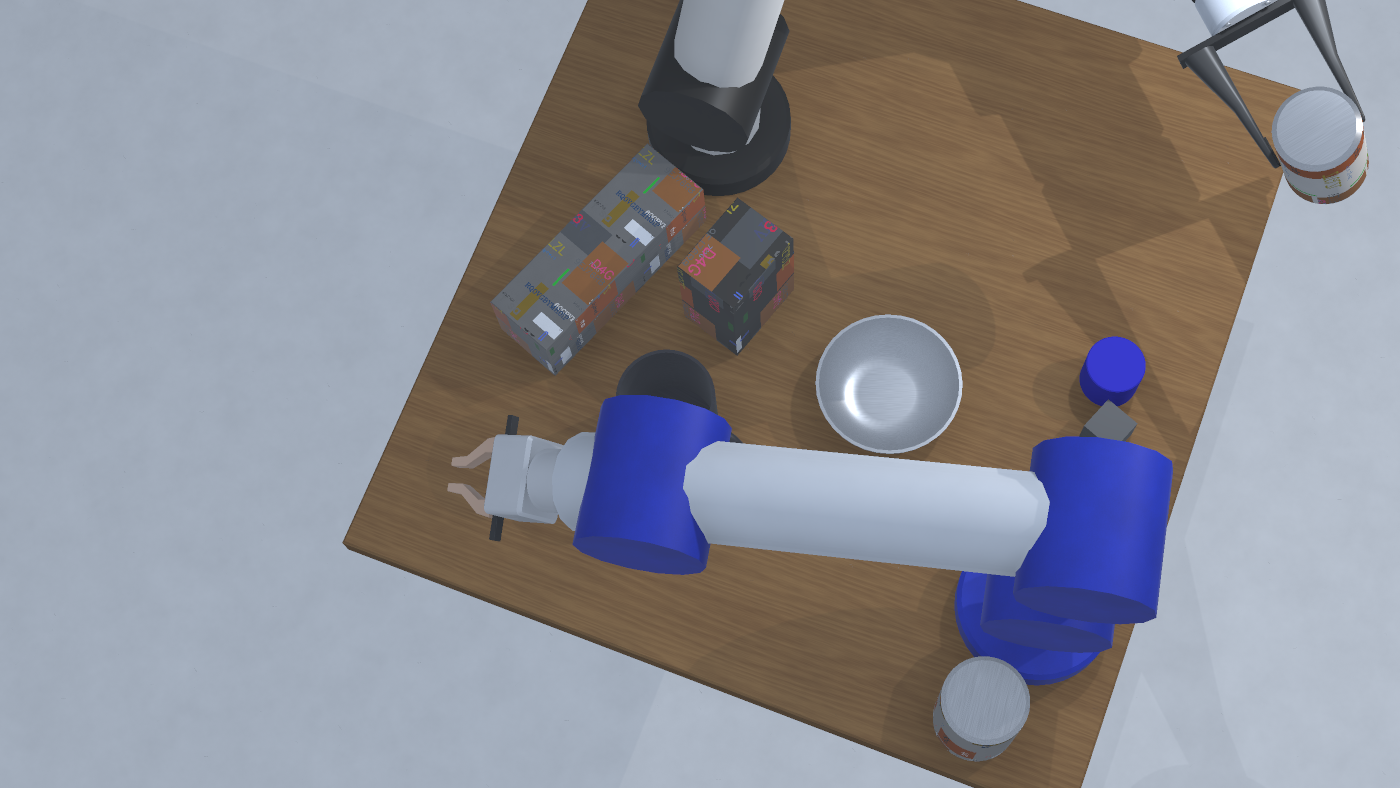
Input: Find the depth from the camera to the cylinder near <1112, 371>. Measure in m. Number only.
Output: 1.79
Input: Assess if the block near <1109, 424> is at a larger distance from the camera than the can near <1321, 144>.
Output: yes
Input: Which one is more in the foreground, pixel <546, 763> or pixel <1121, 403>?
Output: pixel <1121, 403>
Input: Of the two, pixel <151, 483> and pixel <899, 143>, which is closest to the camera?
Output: pixel <899, 143>
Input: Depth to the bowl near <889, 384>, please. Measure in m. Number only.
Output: 1.84
